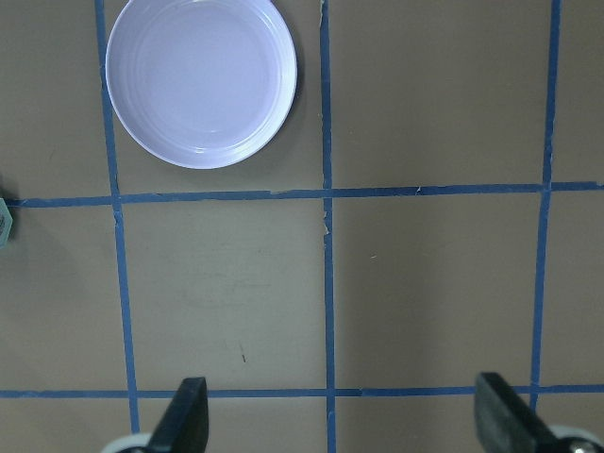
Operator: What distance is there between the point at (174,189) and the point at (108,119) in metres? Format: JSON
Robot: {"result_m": 0.106}
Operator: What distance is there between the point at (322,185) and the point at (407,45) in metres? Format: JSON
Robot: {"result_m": 0.174}
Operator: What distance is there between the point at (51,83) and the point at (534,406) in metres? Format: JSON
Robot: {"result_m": 0.674}
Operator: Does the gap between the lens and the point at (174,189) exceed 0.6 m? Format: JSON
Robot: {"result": false}
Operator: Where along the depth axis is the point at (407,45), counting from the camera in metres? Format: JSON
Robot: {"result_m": 0.469}
